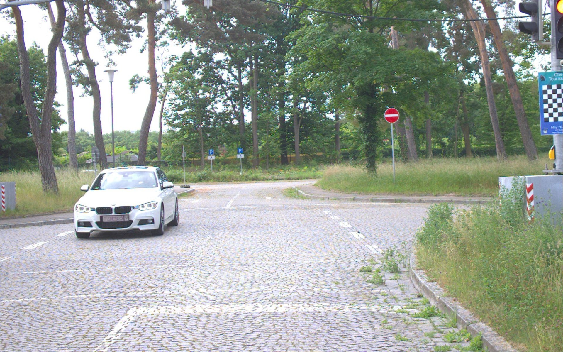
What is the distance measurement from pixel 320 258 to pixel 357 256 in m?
0.63

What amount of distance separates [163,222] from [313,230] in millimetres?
3116

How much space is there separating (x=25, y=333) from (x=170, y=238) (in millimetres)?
10808

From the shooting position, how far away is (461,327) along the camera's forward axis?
8.99 m

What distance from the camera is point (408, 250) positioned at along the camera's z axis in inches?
655

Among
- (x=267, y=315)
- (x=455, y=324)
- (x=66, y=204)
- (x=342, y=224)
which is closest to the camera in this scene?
(x=455, y=324)

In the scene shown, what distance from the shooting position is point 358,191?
42201mm

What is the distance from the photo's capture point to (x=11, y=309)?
36.7ft

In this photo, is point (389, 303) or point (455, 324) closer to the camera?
point (455, 324)

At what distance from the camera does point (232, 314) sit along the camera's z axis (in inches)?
393

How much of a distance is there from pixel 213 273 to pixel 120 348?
5.37 metres

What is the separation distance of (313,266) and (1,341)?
615 centimetres

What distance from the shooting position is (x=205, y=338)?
8649 mm

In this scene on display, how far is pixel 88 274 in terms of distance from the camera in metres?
14.3

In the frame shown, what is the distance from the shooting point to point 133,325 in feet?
30.8

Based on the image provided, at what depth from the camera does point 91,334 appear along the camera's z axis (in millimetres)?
9064

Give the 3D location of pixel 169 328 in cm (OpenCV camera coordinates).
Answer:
(-100, 141, 914)

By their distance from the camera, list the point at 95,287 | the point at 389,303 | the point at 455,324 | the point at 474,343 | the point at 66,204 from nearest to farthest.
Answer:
the point at 474,343, the point at 455,324, the point at 389,303, the point at 95,287, the point at 66,204

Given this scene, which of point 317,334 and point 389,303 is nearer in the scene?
point 317,334

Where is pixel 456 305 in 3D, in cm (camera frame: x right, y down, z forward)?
(173, 130, 985)

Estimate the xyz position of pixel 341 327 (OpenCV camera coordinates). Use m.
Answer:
(0.57, 1.42, 9.25)

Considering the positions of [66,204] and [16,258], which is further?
[66,204]

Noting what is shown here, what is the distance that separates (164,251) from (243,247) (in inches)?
54.5
